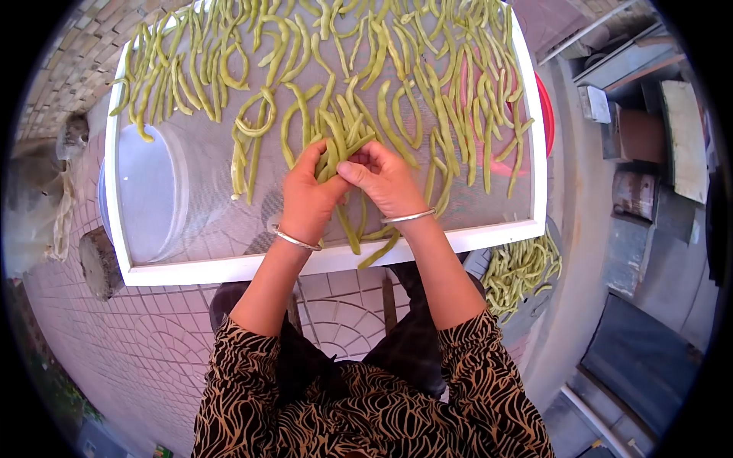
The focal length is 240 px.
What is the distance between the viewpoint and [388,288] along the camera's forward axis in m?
0.778

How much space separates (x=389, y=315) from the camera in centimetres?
68.4

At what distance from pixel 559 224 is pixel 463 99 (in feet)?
3.533

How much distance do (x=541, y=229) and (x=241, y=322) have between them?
22.37 inches

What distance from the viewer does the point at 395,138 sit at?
35.3 centimetres

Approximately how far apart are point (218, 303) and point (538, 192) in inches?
24.36

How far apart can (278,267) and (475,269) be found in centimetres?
51.6

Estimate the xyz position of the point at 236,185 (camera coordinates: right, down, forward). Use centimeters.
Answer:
(-20.0, -6.5, 32.1)

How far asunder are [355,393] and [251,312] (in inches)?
8.09

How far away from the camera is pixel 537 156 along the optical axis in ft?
1.247

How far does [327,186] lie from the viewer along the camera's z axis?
24.9 centimetres

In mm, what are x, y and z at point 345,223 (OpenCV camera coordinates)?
(-31, -7, 353)

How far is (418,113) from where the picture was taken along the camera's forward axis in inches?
13.73

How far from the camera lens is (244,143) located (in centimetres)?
31.5

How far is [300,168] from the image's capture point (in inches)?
9.62

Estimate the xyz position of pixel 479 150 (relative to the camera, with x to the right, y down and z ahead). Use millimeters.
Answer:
(206, -140, 377)

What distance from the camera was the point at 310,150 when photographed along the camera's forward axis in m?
0.253
